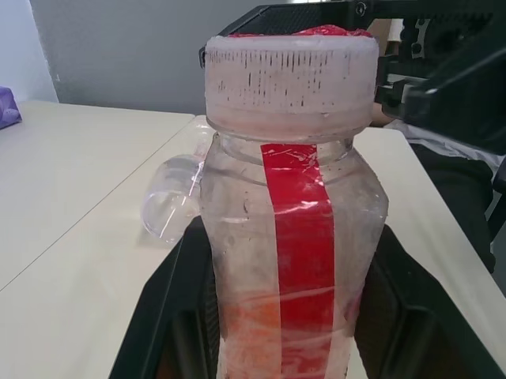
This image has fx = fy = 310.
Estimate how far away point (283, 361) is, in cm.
7.2
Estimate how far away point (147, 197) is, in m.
0.270
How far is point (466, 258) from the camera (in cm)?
29.4
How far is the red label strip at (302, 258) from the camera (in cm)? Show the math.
Actual size: about 1.1 cm
Edges: (277, 261), (333, 255)
Size in the image = sqrt((333 - 277)^2 + (261 - 255)^2) = 56 px
Depth = focal length * actual size / size in the image = 310 * 1.1 / 56 = 6.1 cm
